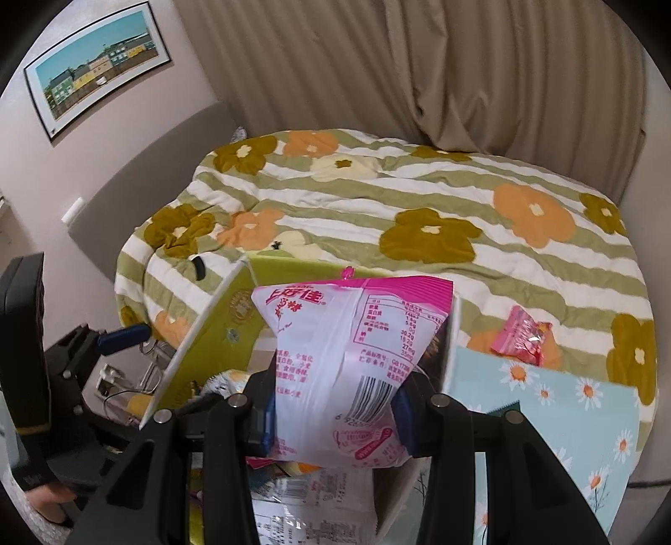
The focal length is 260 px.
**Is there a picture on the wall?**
Yes, a framed one.

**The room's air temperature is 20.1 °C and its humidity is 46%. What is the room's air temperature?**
The room's air temperature is 20.1 °C.

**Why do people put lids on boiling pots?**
A lid traps heat, so the water boils faster and uses less energy.

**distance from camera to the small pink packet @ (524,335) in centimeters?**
40.2cm

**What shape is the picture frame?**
The picture frame is rectangular.

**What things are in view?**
Gripper, packets, open box, bed, quilt, curtain, framed picture.

